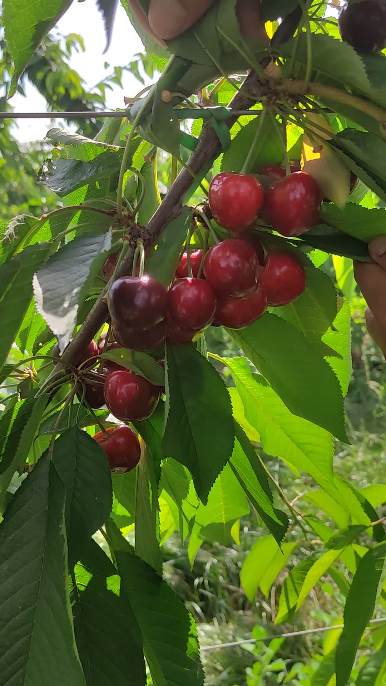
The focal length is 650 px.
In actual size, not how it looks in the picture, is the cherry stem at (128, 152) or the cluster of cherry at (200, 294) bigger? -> the cluster of cherry
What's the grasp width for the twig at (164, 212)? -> 0.8cm
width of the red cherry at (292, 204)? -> 2.5cm
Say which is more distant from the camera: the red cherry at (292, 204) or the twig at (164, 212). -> the twig
